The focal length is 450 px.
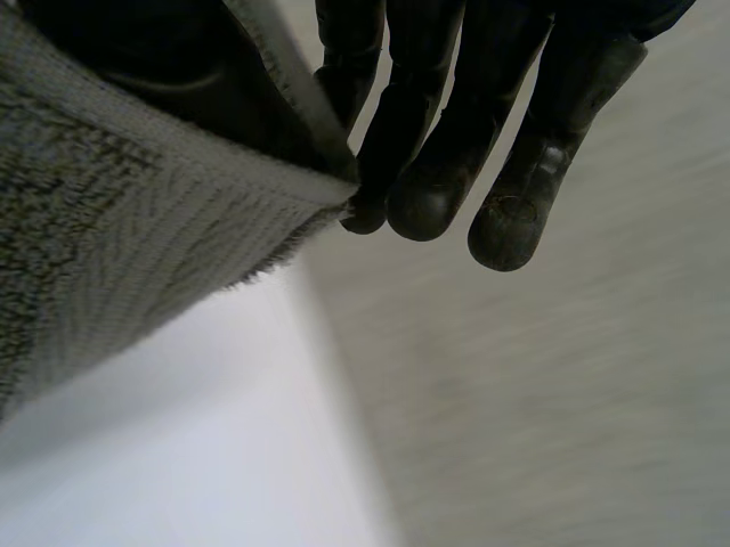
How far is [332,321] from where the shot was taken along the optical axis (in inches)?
25.04

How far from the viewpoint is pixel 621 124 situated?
50.9 centimetres

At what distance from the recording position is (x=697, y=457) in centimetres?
49.0

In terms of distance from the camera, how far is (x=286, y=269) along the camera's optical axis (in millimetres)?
658

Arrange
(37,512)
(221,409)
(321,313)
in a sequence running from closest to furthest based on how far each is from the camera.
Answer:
(37,512)
(221,409)
(321,313)

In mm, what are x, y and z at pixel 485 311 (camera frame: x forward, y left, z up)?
(564, -156, -53)

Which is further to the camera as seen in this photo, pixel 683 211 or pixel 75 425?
pixel 683 211

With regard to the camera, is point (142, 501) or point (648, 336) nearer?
point (142, 501)

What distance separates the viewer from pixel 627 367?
511 millimetres

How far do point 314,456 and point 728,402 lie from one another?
47.1cm

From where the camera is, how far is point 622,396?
1.685 feet

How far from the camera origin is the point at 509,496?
55.8 cm

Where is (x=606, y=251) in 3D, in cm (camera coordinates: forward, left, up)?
(51.7, -28.4, 2.1)

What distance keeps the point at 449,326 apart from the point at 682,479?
30.3cm

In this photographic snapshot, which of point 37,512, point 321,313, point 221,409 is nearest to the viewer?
point 37,512

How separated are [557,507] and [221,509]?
1.297 feet

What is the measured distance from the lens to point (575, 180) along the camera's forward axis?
52.6cm

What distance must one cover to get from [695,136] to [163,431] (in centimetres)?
61.1

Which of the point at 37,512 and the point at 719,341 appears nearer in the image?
the point at 37,512

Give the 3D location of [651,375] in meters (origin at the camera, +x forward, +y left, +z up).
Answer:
(0.503, -0.329, -0.120)

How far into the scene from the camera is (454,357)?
578 millimetres

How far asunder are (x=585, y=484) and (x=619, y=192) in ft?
1.137

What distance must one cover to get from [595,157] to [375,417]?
430 mm
